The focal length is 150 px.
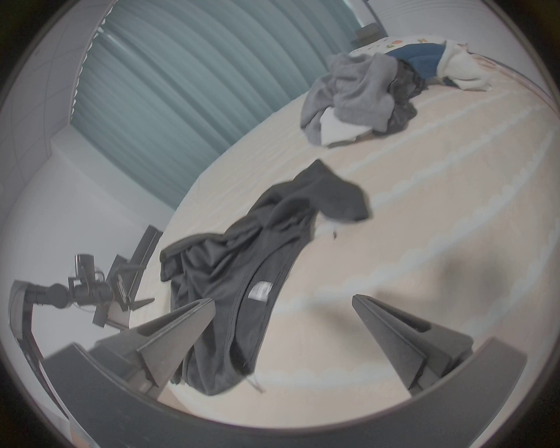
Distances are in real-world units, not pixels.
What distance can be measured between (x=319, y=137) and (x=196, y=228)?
0.455m

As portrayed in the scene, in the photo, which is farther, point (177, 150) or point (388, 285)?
point (177, 150)

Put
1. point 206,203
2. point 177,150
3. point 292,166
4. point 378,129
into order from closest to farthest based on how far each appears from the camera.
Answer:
point 378,129
point 292,166
point 206,203
point 177,150

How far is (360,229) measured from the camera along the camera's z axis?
0.147 meters

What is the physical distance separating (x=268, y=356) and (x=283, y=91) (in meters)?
1.588

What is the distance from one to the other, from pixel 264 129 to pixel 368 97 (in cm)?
70.5

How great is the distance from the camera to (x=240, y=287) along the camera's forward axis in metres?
0.201

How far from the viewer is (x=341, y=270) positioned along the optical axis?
5.40 inches

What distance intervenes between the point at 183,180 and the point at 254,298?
2204 millimetres

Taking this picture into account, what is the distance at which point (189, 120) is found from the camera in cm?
121.2

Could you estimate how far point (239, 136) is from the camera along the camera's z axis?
139.8 centimetres

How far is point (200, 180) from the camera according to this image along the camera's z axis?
1.164 meters

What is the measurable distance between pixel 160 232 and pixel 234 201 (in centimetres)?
242.3

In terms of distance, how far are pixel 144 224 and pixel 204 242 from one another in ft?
8.335

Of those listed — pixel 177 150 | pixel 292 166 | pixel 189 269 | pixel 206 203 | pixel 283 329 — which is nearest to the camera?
pixel 283 329

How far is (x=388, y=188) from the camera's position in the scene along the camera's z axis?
0.150m

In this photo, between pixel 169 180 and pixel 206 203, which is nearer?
pixel 206 203

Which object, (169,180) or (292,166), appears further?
(169,180)

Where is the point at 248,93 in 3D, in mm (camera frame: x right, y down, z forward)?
(-277, -1161, 1066)

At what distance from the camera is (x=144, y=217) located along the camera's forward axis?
6.090 feet

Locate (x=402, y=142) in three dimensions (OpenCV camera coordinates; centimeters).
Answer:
(18.0, -12.0, 16.6)

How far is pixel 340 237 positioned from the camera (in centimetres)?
15.7

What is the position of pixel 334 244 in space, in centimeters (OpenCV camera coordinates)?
(6.0, 2.2, 15.6)
